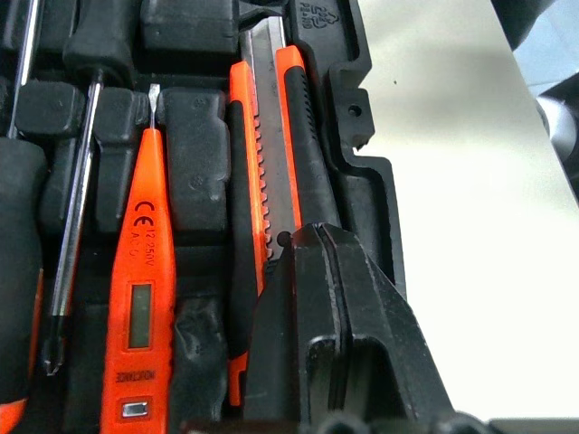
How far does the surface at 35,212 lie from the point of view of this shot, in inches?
4.0
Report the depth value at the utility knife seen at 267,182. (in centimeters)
11.9
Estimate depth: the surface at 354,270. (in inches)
2.8
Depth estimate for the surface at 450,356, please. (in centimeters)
12.1
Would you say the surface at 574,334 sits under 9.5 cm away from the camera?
no
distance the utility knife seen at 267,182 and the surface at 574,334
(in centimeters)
12.8
